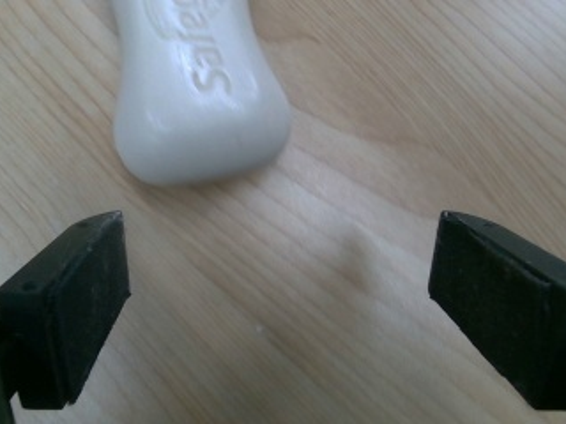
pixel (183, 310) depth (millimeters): 120
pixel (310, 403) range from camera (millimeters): 121
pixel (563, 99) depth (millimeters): 143
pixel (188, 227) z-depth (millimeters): 124
